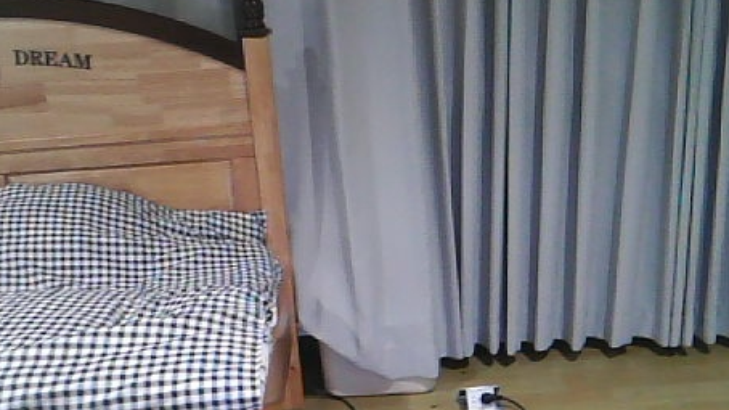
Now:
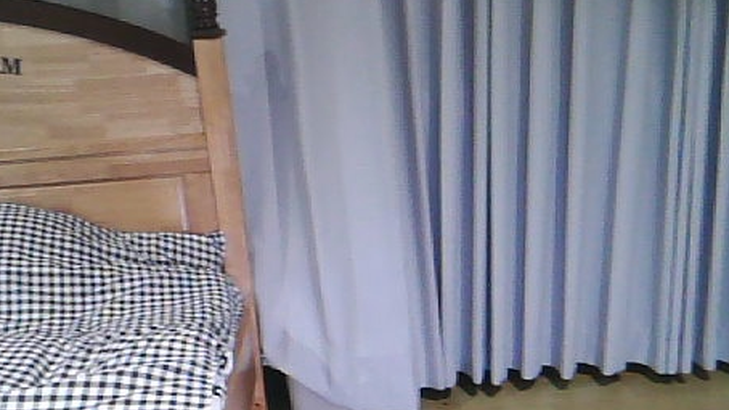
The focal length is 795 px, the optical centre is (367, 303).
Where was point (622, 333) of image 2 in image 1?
[628, 309]
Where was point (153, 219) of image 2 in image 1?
[203, 199]
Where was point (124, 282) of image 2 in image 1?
[180, 252]
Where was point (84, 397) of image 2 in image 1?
[159, 335]
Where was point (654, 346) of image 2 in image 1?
[658, 321]
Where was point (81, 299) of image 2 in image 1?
[143, 266]
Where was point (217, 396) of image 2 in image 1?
[265, 343]
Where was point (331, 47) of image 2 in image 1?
[363, 44]
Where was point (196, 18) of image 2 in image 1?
[245, 19]
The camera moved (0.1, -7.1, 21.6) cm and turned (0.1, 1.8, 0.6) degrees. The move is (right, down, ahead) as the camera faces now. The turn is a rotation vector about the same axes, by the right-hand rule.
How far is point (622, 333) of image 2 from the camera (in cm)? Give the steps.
In image 1: (628, 309)
Lens distortion: small
Without the rotation = (628, 309) rotated by (-0.1, -1.8, -0.6) degrees = (601, 308)
Shift in y = 308 - 333 = -25 px
Pixels from centre = 308 - 303 = 5 px
Depth = (focal length · move down - pixels from centre · move ahead) / shift = (795 · (-7.1) - 5 · 21.6) / (-25) = (-5644.5 - 108) / (-25) = -5752.5 / (-25) = 230.1 cm
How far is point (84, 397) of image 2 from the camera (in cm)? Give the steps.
In image 1: (159, 335)
Lens distortion: small
Without the rotation = (159, 335) rotated by (-0.1, -1.8, -0.6) degrees = (132, 339)
Shift in y = 339 - 397 = -58 px
Pixels from centre = 339 - 303 = 36 px
Depth = (focal length · move down - pixels from centre · move ahead) / shift = (795 · (-7.1) - 36 · 21.6) / (-58) = (-5644.5 - 777.6) / (-58) = -6422.1 / (-58) = 110.7 cm
